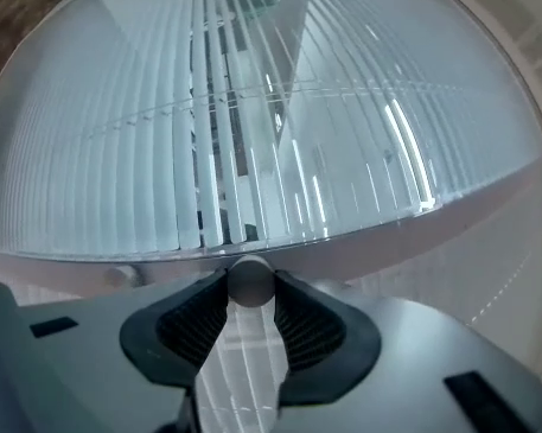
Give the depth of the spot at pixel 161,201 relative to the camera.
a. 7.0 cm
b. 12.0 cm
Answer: b
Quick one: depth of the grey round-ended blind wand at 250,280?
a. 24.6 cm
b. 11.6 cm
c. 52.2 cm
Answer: b
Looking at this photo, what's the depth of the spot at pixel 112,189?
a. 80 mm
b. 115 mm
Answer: b
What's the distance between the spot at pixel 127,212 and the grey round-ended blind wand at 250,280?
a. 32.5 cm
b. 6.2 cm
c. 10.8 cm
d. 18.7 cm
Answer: c
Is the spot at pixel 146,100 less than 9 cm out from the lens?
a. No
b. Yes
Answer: a
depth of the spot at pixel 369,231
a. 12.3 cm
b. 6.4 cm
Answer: a
